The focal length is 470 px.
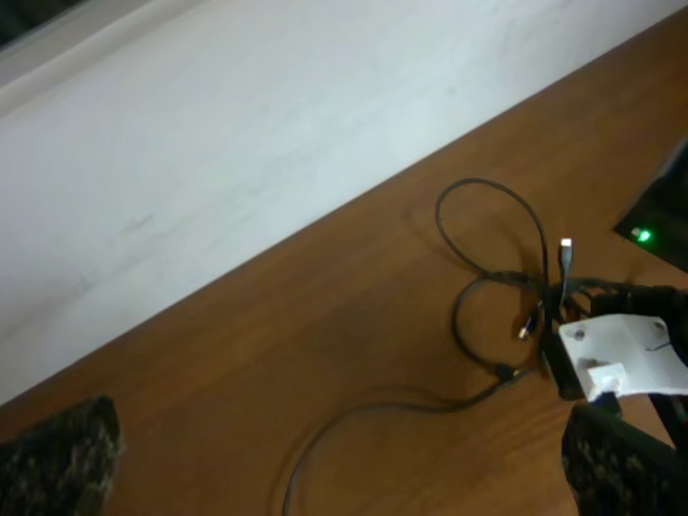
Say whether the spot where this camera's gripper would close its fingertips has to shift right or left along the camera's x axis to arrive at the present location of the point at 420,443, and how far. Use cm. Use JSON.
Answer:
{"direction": "right", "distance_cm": 8.7}

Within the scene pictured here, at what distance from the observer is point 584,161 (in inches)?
25.77

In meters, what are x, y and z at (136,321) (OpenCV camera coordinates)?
(-0.321, 0.099, 0.724)

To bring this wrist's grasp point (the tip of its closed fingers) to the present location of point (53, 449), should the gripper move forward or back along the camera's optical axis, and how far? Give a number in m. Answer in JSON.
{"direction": "back", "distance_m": 0.023}

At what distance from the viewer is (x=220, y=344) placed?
67.3 centimetres

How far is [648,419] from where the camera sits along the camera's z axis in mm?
479

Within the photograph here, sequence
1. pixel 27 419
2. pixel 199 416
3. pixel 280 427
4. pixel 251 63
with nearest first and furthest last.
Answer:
pixel 251 63 → pixel 280 427 → pixel 199 416 → pixel 27 419

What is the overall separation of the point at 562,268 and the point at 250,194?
0.417 m

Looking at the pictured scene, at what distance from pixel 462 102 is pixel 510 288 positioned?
289mm

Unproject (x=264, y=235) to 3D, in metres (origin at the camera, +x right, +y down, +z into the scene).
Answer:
(-0.120, -0.034, 0.710)

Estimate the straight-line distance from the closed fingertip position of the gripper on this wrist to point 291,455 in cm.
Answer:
51.7

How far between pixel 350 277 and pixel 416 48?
0.315 metres

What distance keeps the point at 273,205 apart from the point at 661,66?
0.628 metres

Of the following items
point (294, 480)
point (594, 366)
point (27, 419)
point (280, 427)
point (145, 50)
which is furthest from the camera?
point (27, 419)

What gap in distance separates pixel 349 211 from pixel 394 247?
103 millimetres

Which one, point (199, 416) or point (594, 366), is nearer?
point (594, 366)

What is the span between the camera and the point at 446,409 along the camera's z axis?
541mm

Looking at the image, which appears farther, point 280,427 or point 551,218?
point 551,218

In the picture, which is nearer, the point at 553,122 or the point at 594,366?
the point at 594,366

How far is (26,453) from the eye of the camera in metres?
0.068

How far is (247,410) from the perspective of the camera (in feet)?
2.002

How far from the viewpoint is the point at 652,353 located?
0.295 m

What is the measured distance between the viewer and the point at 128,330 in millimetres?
732

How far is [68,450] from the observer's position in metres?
0.076

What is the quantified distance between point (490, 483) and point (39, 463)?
1.679 ft

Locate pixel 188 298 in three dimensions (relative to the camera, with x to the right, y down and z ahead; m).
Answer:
(-0.243, 0.064, 0.731)

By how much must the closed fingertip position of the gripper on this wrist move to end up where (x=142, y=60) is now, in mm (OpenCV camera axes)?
(-197, -226, 358)
